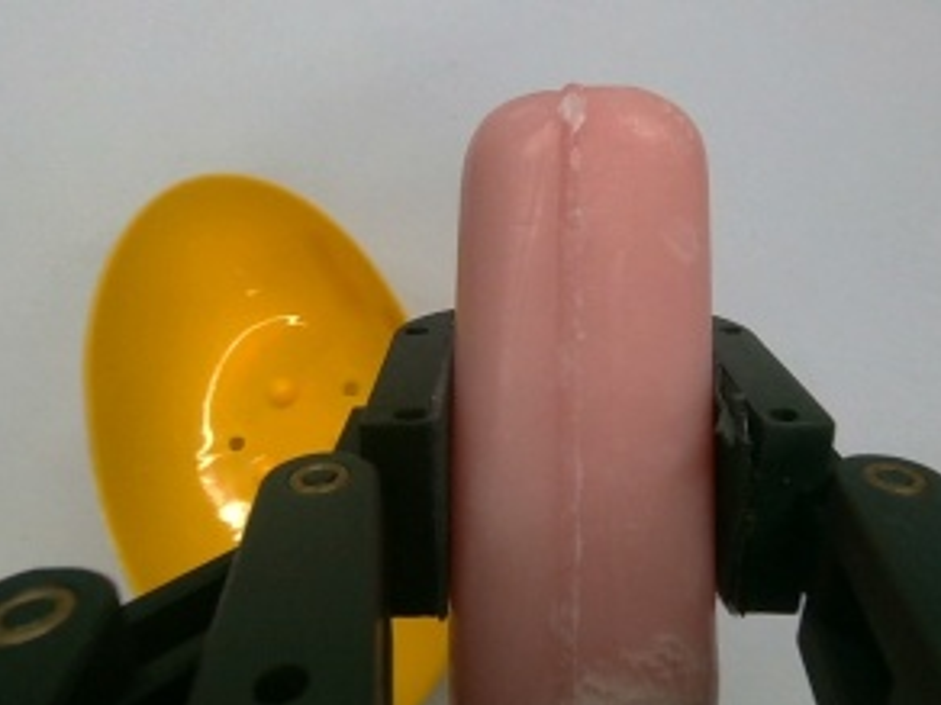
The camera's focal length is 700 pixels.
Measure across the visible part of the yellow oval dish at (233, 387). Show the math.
Real span: about 7.4 cm
Edges: (93, 474), (339, 228)
Span in pixels = sqrt((339 - 93)^2 + (474 - 228)^2) = 348 px
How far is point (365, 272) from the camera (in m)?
0.164
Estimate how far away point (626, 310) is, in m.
0.080
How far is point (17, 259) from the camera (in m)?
0.206
